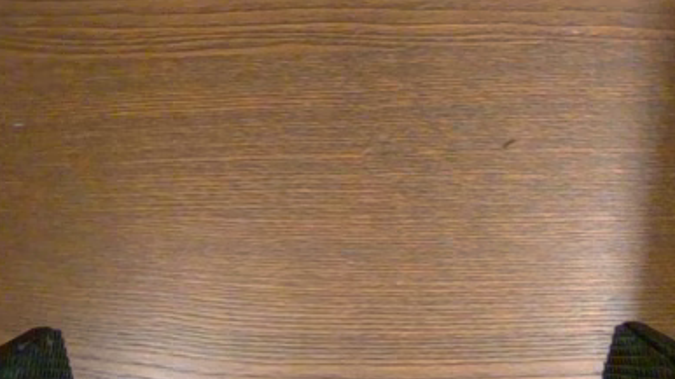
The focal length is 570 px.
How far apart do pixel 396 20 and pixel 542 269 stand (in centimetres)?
12.4

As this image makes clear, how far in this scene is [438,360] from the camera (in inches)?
10.33

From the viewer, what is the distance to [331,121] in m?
0.24

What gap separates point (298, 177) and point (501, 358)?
0.403ft

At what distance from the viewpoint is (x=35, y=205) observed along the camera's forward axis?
25.7 centimetres

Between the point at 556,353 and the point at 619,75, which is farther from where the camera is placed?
the point at 556,353

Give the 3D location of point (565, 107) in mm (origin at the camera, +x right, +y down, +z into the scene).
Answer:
(93, -34, 228)

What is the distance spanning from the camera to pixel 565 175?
0.24 meters

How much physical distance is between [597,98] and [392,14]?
9.0 cm

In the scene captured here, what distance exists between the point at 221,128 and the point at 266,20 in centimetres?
4.9

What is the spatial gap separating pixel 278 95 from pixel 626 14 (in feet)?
0.47

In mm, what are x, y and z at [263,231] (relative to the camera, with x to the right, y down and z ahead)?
(-33, 18, 252)

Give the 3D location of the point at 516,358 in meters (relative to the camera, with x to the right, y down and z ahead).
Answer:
(0.081, 0.076, 0.259)

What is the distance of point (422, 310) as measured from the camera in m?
0.26

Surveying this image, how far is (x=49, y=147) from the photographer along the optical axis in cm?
25.0

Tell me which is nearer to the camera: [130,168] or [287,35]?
[287,35]

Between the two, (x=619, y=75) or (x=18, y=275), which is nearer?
(x=619, y=75)

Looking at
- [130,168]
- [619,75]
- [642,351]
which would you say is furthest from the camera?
[130,168]

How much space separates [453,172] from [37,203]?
0.608 ft

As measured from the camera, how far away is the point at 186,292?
0.862ft

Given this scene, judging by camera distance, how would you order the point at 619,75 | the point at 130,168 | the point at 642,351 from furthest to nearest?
the point at 130,168, the point at 619,75, the point at 642,351

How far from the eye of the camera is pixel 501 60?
0.23 meters

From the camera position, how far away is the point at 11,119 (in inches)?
9.75
